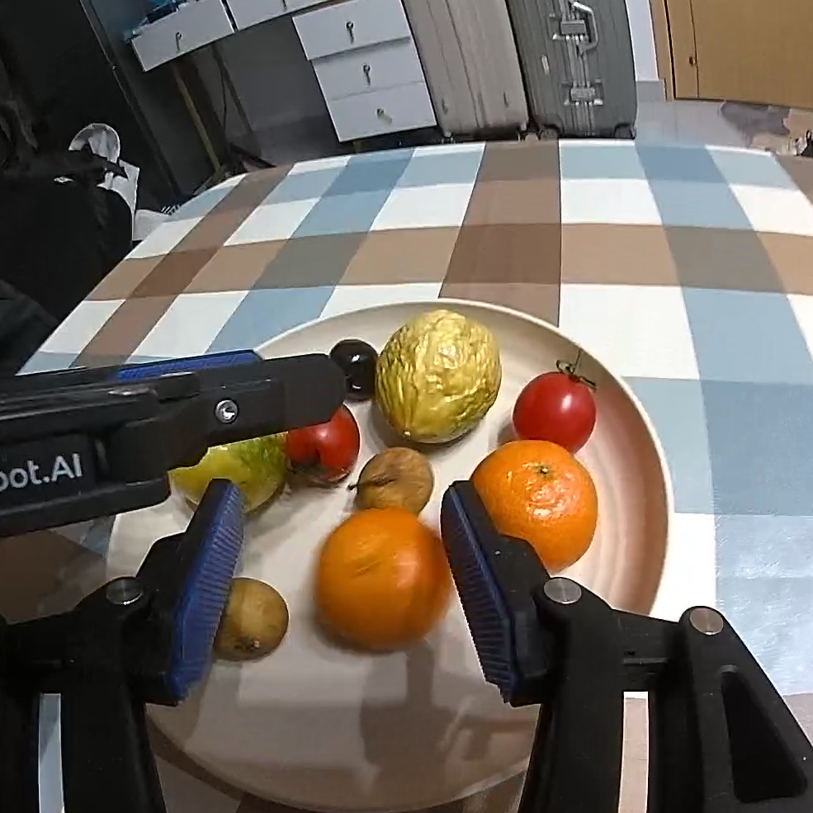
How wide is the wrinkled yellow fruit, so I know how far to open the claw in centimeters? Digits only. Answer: 4.9
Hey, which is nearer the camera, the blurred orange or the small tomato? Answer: blurred orange
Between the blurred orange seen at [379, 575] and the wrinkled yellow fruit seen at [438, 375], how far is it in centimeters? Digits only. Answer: 7.0
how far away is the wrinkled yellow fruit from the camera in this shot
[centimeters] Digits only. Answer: 16.6
